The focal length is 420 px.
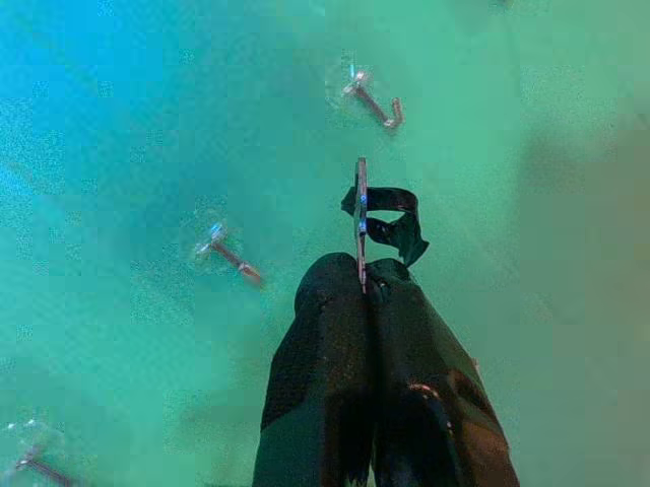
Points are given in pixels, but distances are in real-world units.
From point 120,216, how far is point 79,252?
0.063ft

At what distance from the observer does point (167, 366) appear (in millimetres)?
163

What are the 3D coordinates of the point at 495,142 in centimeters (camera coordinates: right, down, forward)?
(8.1, -4.9, 20.1)

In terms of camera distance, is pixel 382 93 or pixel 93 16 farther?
pixel 382 93

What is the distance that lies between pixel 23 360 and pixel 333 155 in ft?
0.460

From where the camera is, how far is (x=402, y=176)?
0.186 meters

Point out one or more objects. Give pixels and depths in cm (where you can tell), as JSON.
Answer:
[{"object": "hook", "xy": [371, 100], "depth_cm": 17.8}, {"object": "key", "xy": [361, 218]}]

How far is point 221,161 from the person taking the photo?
16.2 cm

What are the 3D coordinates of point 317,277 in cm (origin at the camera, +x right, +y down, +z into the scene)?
(-0.2, 0.7, 8.7)

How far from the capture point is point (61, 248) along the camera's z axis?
149mm

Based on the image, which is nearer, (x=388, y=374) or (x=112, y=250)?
(x=388, y=374)

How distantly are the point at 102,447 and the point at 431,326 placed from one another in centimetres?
15.2

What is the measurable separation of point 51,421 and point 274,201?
0.385 feet

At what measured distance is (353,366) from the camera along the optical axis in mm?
64

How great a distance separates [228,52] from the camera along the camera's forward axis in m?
0.160

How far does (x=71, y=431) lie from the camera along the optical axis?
0.509ft

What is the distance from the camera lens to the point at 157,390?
0.534 ft
